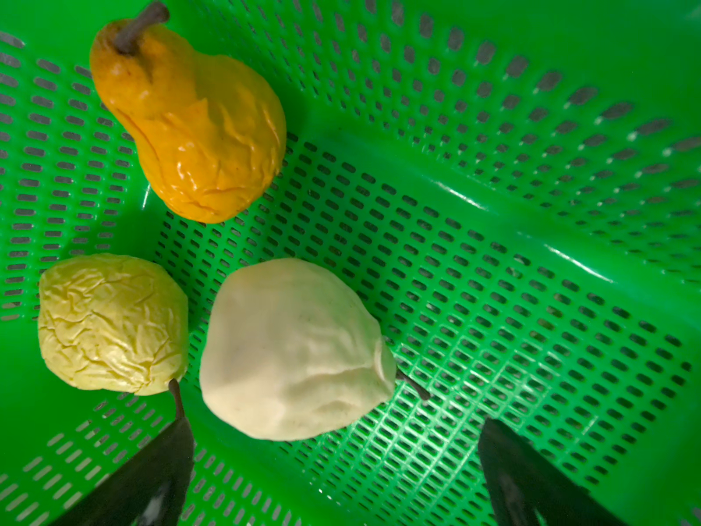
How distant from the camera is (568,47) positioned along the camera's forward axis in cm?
5.8

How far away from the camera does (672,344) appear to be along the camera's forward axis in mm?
133

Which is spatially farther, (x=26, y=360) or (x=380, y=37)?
(x=26, y=360)

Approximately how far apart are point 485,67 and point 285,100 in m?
0.103

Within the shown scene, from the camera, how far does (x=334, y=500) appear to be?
183 mm

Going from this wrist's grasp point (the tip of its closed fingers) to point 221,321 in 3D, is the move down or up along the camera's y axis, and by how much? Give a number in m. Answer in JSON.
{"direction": "up", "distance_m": 0.030}

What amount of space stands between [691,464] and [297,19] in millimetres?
234

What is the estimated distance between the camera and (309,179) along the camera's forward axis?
6.07 inches

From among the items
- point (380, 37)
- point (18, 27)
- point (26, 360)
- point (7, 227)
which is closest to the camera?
point (380, 37)

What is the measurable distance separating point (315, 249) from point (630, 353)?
15.6 cm

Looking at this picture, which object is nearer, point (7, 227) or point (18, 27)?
point (18, 27)

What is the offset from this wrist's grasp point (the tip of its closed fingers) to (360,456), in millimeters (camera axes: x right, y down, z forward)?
(8, 56, 79)

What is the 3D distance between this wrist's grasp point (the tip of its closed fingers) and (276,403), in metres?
0.026

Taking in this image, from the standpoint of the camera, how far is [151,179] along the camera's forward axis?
0.122m

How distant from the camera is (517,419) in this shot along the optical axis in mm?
153

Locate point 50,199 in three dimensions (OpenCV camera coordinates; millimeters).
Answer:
(-148, -29, 141)

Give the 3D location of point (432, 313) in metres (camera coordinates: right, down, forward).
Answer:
(0.041, 0.024, 0.152)

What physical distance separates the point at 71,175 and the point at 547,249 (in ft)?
0.761

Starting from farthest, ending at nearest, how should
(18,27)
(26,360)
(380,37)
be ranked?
(26,360) > (18,27) > (380,37)

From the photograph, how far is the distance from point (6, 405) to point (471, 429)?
0.820 feet

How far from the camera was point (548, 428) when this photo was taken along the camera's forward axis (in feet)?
0.487

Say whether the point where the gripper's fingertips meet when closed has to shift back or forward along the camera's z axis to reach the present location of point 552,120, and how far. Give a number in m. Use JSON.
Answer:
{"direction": "back", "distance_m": 0.019}

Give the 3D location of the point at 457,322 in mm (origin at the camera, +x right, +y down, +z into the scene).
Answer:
(54, 29, 152)

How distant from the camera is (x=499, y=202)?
0.133 meters

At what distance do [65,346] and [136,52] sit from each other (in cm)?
12.6

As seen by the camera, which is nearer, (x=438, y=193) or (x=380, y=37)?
(x=380, y=37)

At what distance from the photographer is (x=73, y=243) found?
0.158 metres
